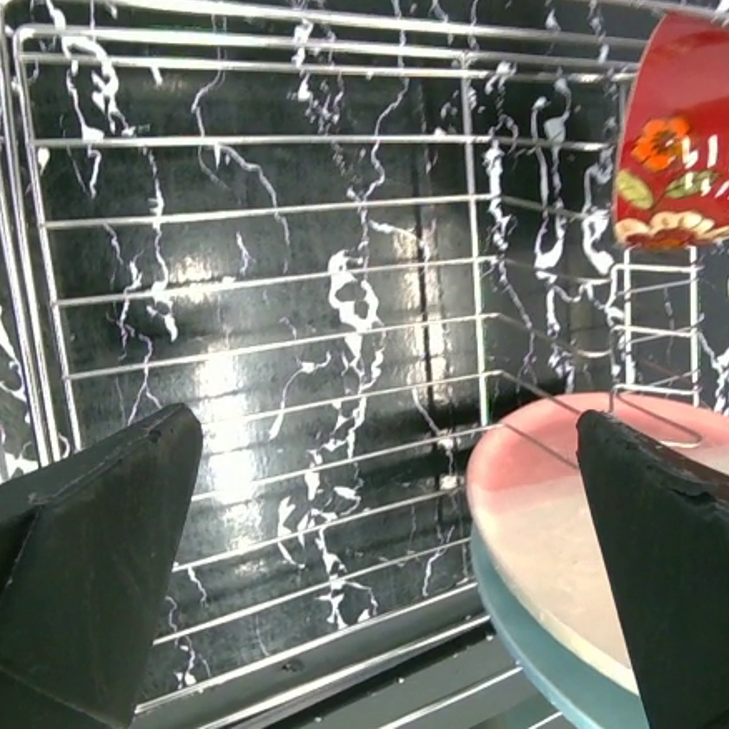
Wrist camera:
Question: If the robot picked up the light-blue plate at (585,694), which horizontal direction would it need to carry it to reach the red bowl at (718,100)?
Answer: right

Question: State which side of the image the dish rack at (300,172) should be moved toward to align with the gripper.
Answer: right

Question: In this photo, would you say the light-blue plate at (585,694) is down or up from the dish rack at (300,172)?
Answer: down

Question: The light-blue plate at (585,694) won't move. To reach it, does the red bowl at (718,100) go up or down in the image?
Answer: down

